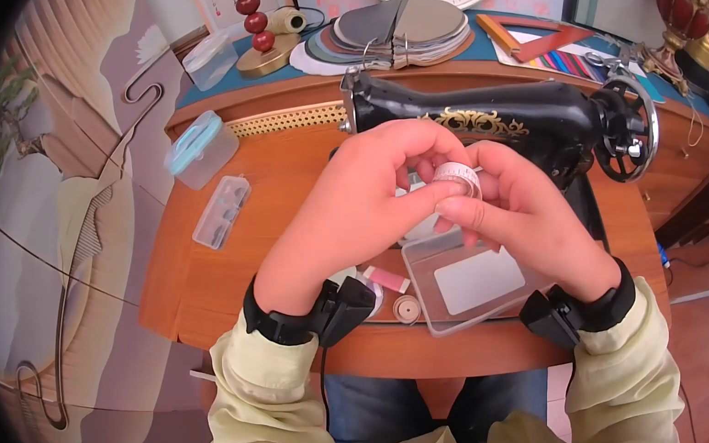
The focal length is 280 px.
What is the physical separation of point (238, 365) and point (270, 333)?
6.3 centimetres

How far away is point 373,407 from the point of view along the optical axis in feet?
1.368

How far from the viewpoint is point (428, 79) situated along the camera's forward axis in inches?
15.26

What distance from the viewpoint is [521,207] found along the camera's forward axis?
0.524 ft

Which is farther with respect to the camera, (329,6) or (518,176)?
(329,6)

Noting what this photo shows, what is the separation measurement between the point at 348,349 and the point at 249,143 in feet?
1.433

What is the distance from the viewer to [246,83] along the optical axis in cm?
50.4

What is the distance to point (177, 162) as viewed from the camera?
461 mm

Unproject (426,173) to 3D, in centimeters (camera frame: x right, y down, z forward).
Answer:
(5.3, -3.6, 20.2)

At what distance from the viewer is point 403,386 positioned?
0.473m

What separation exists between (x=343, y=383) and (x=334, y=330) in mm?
301

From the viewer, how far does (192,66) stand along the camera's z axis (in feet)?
1.575

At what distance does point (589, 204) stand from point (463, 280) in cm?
25.8

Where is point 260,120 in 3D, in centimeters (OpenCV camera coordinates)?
(-19.6, -20.3, 52.2)

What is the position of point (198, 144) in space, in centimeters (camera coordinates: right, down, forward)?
(-30.0, -14.4, 46.1)

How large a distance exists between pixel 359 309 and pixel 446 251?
18.0 centimetres

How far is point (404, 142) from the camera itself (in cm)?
15.7

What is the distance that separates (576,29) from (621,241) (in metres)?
0.535

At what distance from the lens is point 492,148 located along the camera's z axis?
174 millimetres
